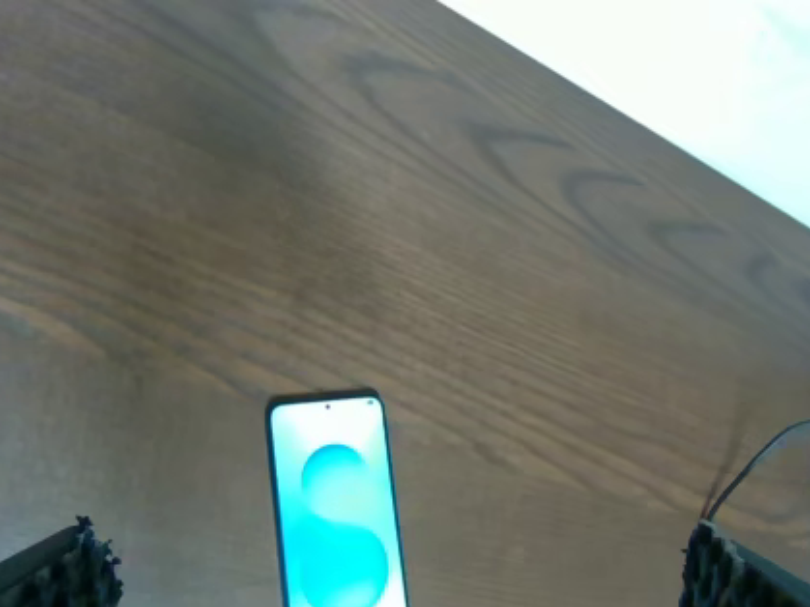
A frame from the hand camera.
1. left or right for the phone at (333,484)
left
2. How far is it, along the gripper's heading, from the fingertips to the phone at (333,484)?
9.0in
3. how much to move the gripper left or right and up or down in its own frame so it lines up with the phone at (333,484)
left 1.7in, down 6.5in
